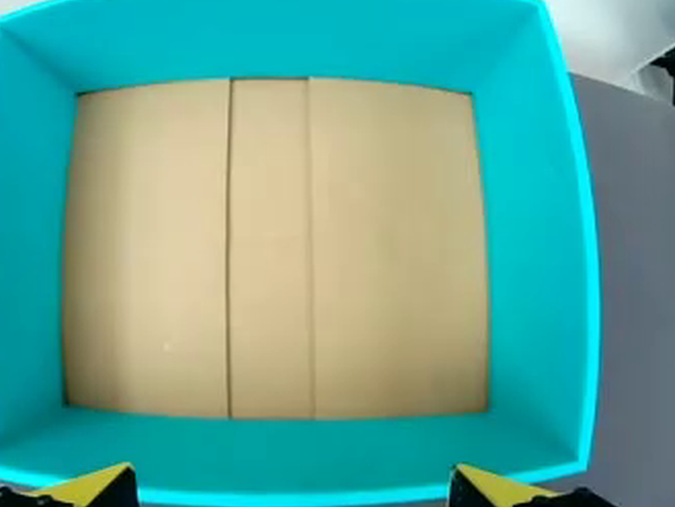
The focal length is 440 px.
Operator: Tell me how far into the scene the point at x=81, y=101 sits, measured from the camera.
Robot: Approx. 12.9 inches
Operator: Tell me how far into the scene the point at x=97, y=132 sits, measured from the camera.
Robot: Approx. 12.9 inches
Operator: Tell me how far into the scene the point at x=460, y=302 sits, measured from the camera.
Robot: Approx. 13.5 inches
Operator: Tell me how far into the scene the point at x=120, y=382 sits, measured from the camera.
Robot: Approx. 12.0 inches
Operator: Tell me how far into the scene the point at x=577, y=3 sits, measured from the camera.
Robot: Approx. 18.4 inches
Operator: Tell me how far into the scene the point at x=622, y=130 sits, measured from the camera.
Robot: Approx. 15.5 inches
